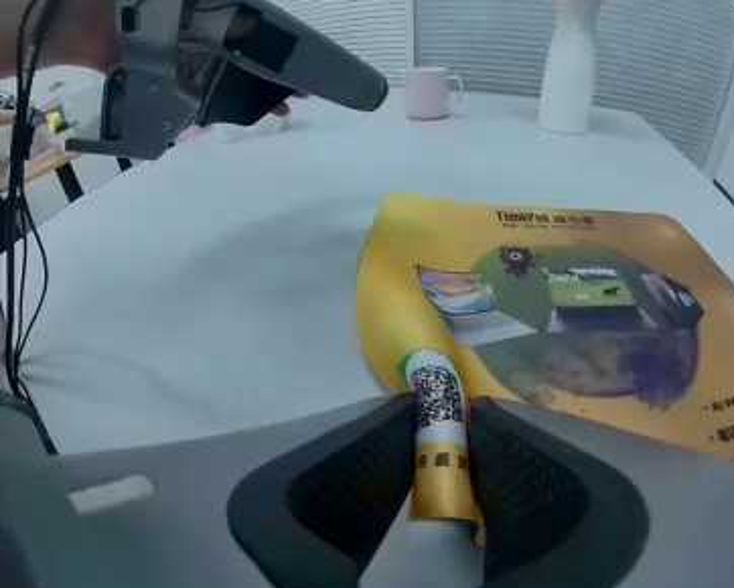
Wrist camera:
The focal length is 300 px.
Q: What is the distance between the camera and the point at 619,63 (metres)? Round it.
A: The camera is 0.54 m from the point at 619,63.
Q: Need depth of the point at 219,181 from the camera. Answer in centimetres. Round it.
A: It's about 40 cm away.
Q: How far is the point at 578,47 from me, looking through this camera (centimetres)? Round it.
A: Roughly 30 cm.
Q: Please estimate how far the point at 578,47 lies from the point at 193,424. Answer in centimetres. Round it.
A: Best guess: 61 cm.
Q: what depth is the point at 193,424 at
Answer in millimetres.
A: Maybe 154 mm.
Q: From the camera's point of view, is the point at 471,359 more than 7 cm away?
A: yes
